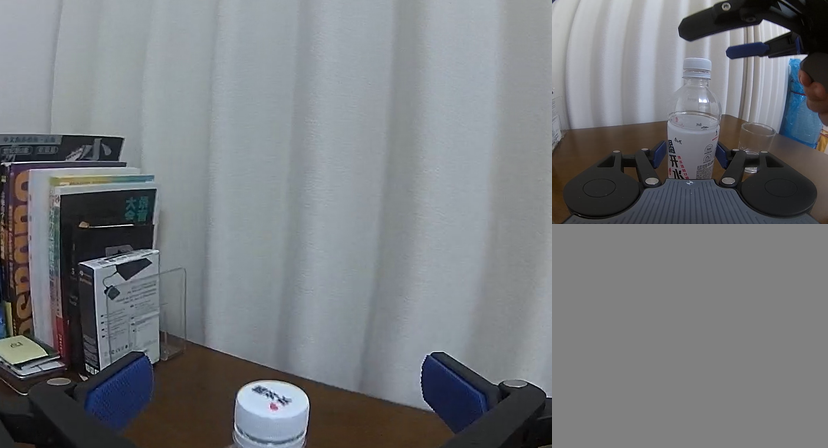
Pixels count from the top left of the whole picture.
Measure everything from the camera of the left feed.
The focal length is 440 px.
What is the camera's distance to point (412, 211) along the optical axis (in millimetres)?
473

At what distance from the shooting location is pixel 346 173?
510mm

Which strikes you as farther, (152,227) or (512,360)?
(152,227)

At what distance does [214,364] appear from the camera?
0.56 m

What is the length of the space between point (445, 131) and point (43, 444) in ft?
1.52

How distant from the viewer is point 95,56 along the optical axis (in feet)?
2.32

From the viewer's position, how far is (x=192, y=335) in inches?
24.78

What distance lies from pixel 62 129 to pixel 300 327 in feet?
1.92

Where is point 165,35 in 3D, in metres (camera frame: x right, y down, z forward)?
(-0.168, -0.286, 0.612)

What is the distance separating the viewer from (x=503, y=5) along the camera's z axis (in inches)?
15.88

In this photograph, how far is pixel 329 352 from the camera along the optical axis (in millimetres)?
541

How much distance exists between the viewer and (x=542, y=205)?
410mm

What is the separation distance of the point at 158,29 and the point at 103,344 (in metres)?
0.46

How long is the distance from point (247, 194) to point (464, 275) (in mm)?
288

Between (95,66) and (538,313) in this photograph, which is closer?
(538,313)

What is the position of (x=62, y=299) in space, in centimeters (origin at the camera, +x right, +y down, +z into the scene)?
(-25.6, 8.7, 48.0)
